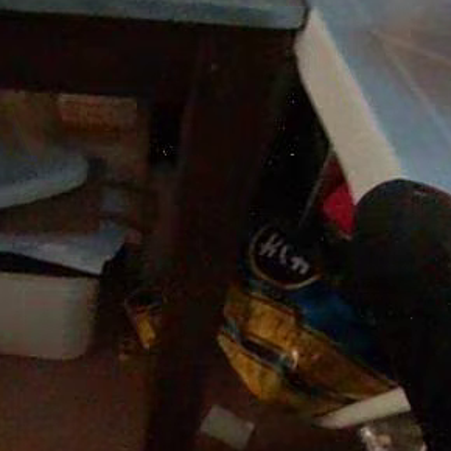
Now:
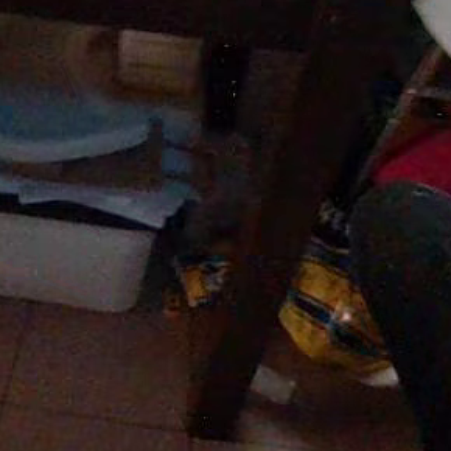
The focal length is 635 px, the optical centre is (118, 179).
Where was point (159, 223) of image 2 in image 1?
[97, 268]
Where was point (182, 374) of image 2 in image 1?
[135, 422]
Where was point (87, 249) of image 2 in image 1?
[30, 298]
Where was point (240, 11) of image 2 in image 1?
[118, 65]
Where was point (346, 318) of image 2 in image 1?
[294, 358]
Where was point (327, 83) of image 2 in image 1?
[219, 132]
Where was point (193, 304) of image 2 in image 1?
[147, 346]
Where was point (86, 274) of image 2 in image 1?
[31, 324]
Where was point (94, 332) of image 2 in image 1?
[43, 382]
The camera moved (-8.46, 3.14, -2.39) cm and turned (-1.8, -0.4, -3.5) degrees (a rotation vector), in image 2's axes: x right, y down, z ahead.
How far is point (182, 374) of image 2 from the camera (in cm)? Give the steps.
Match in image 1: (135, 422)
Lens distortion: small
Without the rotation = (135, 422) rotated by (1.8, 0.4, 3.5) degrees = (125, 400)
Parallax in x = 125 - 182 = -57 px
Pixels from centre = 125 - 118 = 7 px
Depth = (focal length * move right - pixels from centre * move ahead) / parallax = (635 * (-8.46) - 7 * (-2.39)) / (-57) = (-5372.1 - (-16.73)) / (-57) = -5355.37 / (-57) = 94.0 cm
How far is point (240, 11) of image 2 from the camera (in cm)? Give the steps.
Match in image 1: (118, 65)
Lens distortion: small
Without the rotation = (118, 65) rotated by (1.8, 0.4, 3.5) degrees = (130, 45)
Parallax in x = 130 - 240 = -110 px
Pixels from centre = 130 - 118 = 12 px
Depth = (focal length * move right - pixels from centre * move ahead) / parallax = (635 * (-8.46) - 12 * (-2.39)) / (-110) = (-5372.1 - (-28.68)) / (-110) = -5343.42 / (-110) = 48.6 cm
